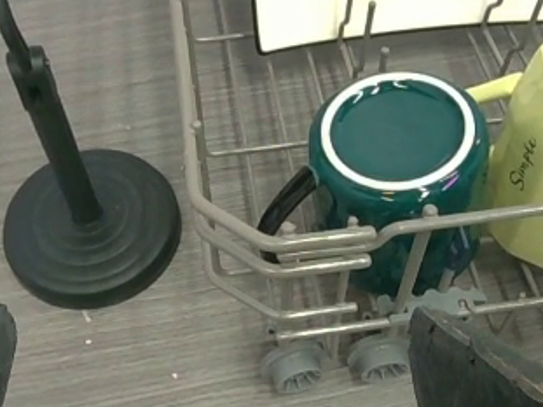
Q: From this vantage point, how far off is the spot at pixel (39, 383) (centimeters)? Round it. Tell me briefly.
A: Around 38 cm.
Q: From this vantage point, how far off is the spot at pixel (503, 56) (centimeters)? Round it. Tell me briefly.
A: Around 51 cm.
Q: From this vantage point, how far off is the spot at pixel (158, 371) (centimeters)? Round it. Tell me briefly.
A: Around 38 cm.
